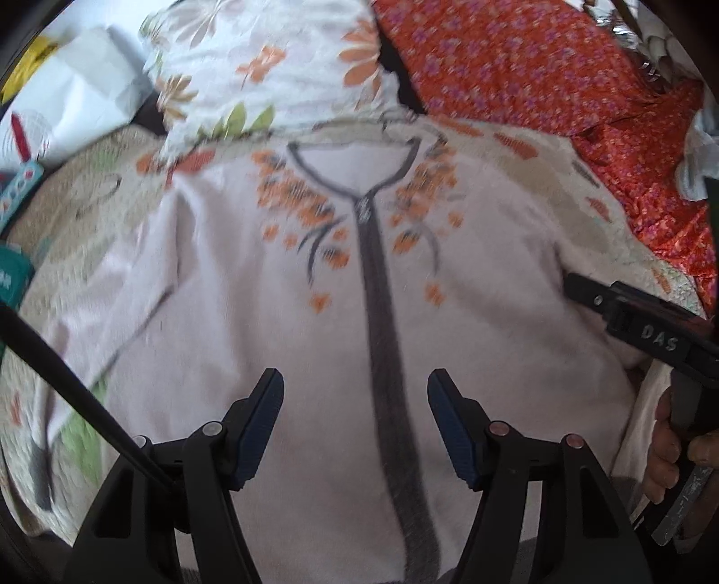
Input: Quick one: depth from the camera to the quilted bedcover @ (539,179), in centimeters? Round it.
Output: 32 cm
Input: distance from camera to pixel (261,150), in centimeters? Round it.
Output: 34 cm
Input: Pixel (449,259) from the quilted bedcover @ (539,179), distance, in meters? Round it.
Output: 0.28 m
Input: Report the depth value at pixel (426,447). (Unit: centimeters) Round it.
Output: 14 cm
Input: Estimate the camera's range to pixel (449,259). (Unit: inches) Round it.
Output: 8 in
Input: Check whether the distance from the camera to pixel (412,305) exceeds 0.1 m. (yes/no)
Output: Yes
